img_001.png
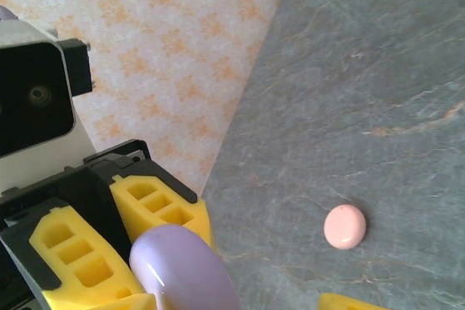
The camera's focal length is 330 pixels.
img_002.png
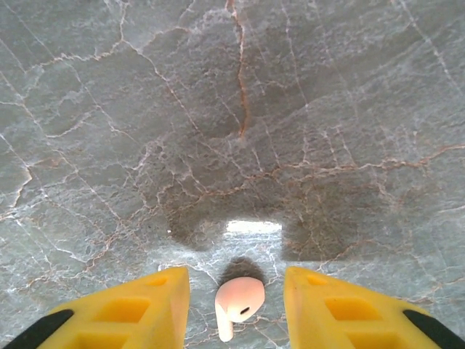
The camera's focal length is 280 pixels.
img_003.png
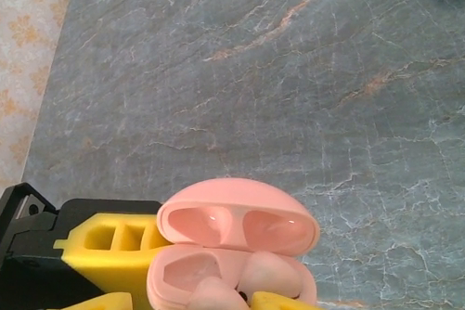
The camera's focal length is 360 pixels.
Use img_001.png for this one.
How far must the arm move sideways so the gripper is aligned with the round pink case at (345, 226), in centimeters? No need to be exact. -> right 12
